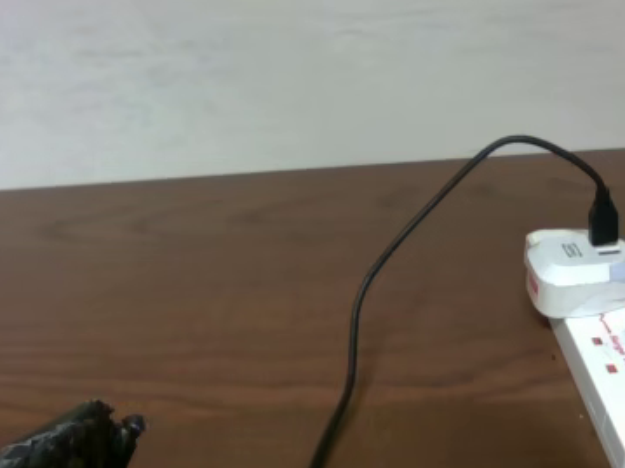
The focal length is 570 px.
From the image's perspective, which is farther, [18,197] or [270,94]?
[18,197]

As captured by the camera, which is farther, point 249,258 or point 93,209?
point 93,209

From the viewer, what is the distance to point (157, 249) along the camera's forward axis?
523 millimetres

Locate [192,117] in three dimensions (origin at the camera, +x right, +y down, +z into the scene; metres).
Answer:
(-0.125, -0.124, 0.624)

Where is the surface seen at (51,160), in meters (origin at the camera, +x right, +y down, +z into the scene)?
(-0.286, -0.081, 0.667)

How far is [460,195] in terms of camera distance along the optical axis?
1.757ft

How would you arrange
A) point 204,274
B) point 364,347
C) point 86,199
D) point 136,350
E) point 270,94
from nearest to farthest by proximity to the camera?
point 364,347, point 136,350, point 204,274, point 270,94, point 86,199

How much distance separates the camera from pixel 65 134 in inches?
25.57

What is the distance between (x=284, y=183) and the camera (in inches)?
24.15

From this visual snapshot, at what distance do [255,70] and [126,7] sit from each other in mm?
134

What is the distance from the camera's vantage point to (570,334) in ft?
1.046

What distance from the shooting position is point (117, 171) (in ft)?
2.184

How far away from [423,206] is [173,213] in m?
0.248

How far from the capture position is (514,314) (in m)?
0.373

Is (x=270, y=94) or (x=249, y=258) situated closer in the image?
(x=249, y=258)

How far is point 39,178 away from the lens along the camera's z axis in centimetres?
68.0

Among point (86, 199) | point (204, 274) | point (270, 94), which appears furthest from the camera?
point (86, 199)

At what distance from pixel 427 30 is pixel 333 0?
9.6 centimetres

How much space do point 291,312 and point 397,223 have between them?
0.145m

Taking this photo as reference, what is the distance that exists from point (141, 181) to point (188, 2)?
206 mm

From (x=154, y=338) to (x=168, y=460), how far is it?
11.3cm

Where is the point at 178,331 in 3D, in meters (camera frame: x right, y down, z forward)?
(-0.093, 0.069, 0.415)

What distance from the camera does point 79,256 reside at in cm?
53.3
